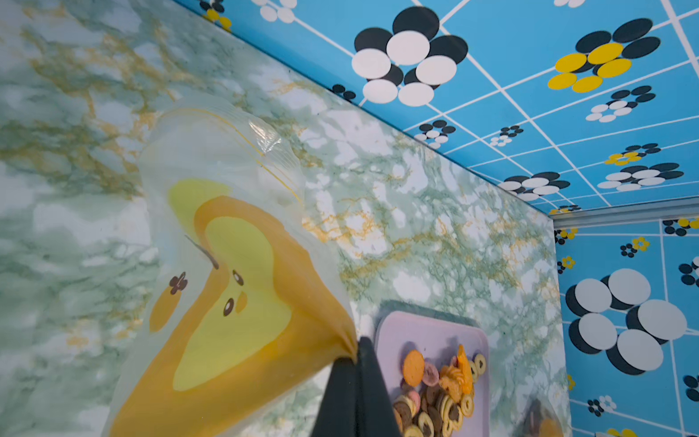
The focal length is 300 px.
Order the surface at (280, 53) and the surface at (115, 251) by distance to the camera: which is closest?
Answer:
The surface at (115, 251)
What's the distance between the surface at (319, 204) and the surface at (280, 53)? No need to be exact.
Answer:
About 21 centimeters
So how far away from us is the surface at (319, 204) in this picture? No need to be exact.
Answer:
About 42 centimeters
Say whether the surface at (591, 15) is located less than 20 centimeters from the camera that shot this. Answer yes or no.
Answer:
No
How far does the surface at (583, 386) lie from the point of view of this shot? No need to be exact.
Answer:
About 80 centimeters
